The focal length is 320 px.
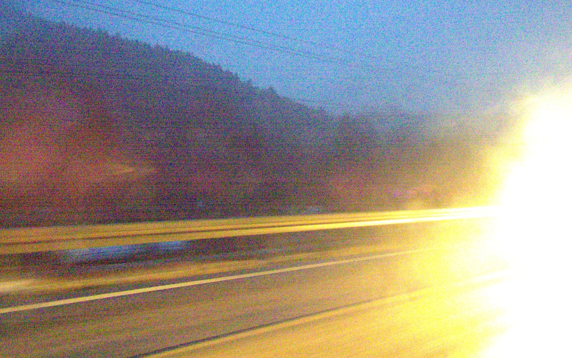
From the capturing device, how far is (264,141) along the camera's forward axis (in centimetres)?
2052

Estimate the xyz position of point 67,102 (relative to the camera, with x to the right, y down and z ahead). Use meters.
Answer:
(-10.42, -3.50, 15.29)

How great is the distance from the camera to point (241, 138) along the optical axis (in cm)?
2024

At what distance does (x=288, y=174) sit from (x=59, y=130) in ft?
84.5

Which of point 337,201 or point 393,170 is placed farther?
point 393,170

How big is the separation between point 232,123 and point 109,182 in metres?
7.49

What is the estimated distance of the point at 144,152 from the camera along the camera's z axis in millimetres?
18602

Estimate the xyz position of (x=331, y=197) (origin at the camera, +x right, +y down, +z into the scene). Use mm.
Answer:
(3322, 1310, 23194)

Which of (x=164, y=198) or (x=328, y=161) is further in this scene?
(x=328, y=161)

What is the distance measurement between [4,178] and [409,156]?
34424 mm

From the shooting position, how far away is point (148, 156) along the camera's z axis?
18.0 metres

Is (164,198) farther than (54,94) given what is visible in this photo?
Yes

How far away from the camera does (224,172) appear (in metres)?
19.0

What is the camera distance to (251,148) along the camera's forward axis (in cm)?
2033

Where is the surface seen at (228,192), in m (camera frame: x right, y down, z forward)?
(-3.95, 0.89, 21.79)

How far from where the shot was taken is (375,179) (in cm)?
2512

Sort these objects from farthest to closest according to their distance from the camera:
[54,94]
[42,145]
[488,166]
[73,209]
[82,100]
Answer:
[82,100] > [488,166] > [42,145] > [73,209] > [54,94]

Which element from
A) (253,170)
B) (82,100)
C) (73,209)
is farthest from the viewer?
(82,100)

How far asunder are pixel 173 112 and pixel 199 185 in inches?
182

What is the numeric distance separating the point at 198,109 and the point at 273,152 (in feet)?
75.5

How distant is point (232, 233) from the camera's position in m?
5.49

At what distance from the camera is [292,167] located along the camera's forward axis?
37304mm

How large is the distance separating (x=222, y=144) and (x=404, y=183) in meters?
16.2
